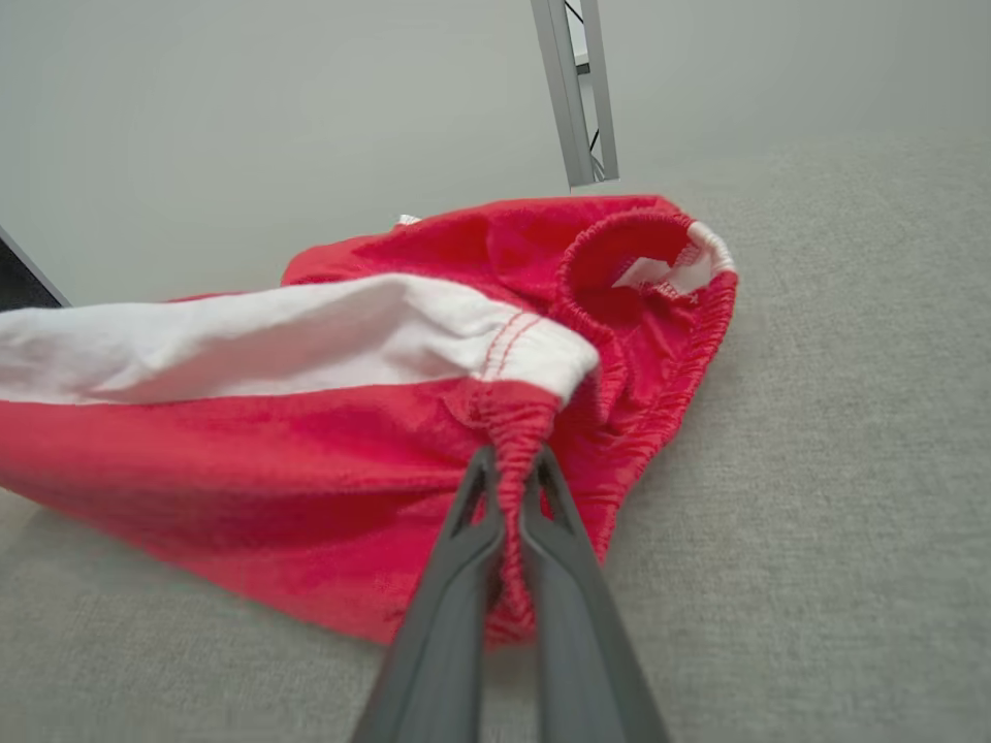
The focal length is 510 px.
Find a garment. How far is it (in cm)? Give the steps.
Pixel: (254, 426)
Endpoints: (279, 288), (340, 630)
Size in pixels = √((340 − 279)² + (630 − 288)²) = 347 px
Physical size ≈ 9.0 cm
Depth = focal length × physical size ÷ size in pixels = 510 × 9.0 ÷ 347 = 13.2 cm
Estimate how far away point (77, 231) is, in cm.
86.1
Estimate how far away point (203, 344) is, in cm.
12.1
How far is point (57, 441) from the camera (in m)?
0.131
